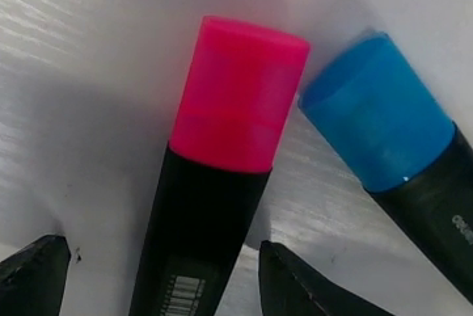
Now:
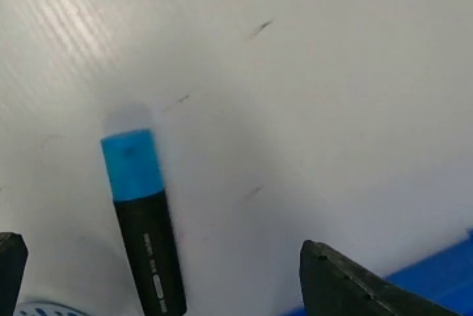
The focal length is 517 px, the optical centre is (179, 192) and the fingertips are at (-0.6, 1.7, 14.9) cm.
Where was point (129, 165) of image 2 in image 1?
[374, 126]
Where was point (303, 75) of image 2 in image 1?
out of view
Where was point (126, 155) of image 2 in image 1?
[361, 113]
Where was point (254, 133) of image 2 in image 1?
out of view
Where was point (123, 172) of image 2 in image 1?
[370, 147]
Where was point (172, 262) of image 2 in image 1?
out of view
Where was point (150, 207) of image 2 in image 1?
[449, 175]
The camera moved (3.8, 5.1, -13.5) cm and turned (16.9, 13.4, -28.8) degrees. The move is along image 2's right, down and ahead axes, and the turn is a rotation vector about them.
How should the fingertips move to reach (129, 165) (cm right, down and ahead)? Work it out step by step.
Same point in image 1: (374, 126)
Lens distortion: small
With the camera's turn undone = (374, 126) rotated by (-16.9, -13.4, 28.8) degrees = (222, 344)
Parallax in y = 344 - 165 = 179 px
Pixels from centre = 344 - 192 = 152 px
Depth = (focal length × move down - pixels from centre × move ahead) / parallax = (517 × 5.1 - 152 × (-13.5)) / 179 = (2636.7 - (-2052)) / 179 = 4688.7 / 179 = 26.2 cm
Right of the camera = (x - centre x) × depth / focal length = (129 - 179) × 26.2 / 517 = -2.5 cm
Down from the camera = (y - centre y) × depth / focal length = (165 - 192) × 26.2 / 517 = -1.4 cm
Offset = (right, down, depth) - fingertips = (-2.5, -1.4, 26.2) - (-0.6, 1.7, 14.9) = (-1.9, -3.1, 11.3) cm
Would the fingertips close on that exact spot? no
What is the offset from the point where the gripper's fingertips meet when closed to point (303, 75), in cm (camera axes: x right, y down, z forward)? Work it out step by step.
Same point in image 1: out of view, so can't triangulate
Estimated depth ≈ 27.5 cm
Right of the camera = (x - centre x) × depth / focal length = (303 - 179) × 27.5 / 517 = 6.6 cm
Down from the camera = (y - centre y) × depth / focal length = (75 - 192) × 27.5 / 517 = -6.2 cm
Offset = (right, down, depth) - fingertips = (6.6, -6.2, 27.5) - (-0.6, 1.7, 14.9) = (7.2, -7.9, 12.6) cm
Would the fingertips close on that exact spot? no
